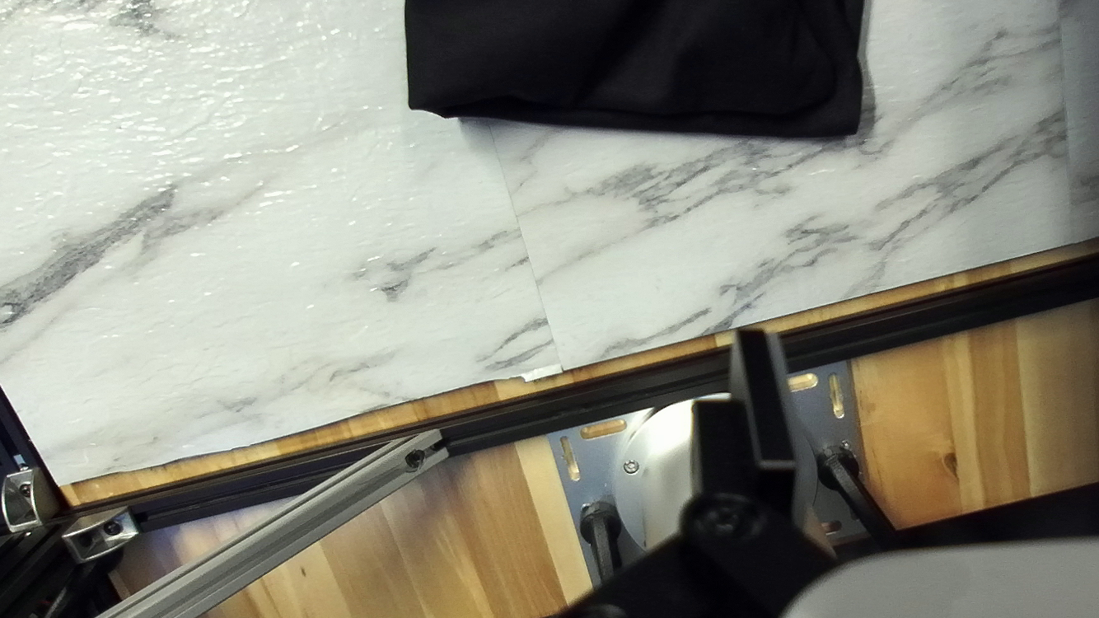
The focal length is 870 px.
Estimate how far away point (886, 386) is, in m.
0.533
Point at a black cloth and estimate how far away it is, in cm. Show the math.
Position in the image: (629, 13)
Opposite edges: (405, 17), (861, 17)
Size in pixels = 861 − 405 = 456 px
Physical size ≈ 22.4 cm
Depth = focal length × physical size / size in pixels = 870 × 22.4 / 456 = 42.7 cm
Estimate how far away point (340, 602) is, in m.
0.561
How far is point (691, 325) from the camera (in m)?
0.504
